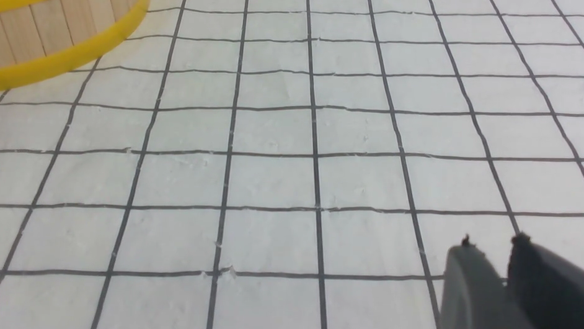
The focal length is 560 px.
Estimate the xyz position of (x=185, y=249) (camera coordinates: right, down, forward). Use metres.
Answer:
(-0.052, 0.042, 0.274)

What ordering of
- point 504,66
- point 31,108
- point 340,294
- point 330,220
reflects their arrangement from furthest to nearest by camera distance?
point 504,66
point 31,108
point 330,220
point 340,294

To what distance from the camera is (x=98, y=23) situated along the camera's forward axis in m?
0.380

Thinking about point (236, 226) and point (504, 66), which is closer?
point (236, 226)

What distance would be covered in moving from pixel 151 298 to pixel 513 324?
0.196 m

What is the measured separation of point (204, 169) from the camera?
0.314 meters

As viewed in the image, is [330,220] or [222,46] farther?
[222,46]

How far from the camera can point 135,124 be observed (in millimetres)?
340

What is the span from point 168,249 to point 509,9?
0.337 meters

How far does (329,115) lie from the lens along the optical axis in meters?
0.352

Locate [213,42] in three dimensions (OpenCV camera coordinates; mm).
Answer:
(-57, -89, 409)

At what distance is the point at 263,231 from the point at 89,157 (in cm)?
11.3

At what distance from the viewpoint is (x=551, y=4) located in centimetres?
46.1

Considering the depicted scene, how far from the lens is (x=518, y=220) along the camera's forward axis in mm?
293

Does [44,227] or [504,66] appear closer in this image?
[44,227]

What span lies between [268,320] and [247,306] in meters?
0.012

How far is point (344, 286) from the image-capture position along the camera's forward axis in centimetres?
26.2

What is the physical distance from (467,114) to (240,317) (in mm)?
198

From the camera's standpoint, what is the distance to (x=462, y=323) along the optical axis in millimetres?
89

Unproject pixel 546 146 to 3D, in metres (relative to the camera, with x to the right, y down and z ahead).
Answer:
(0.149, -0.011, 0.336)

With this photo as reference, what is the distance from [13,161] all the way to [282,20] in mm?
221

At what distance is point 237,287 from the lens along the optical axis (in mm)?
260

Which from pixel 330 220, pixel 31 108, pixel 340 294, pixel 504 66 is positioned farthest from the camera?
pixel 504 66
